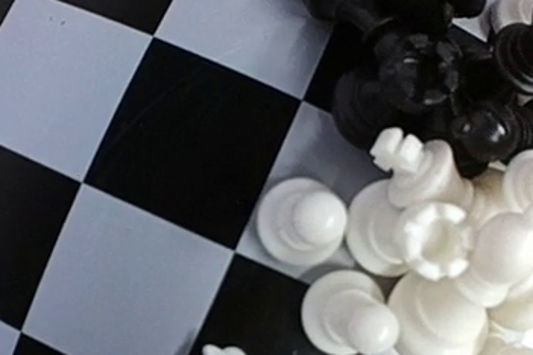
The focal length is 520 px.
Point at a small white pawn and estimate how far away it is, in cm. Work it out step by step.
Pixel: (302, 217)
Edges: (269, 191), (333, 254)
Apparent span = √((333 − 269)² + (254 − 191)²) = 90 px
Real span ≈ 1.6 cm
Depth = focal length × real span / apparent span = 520 × 1.6 / 90 = 9.2 cm
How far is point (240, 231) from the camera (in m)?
0.10
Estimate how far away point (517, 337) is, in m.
0.10
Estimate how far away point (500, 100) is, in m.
0.08
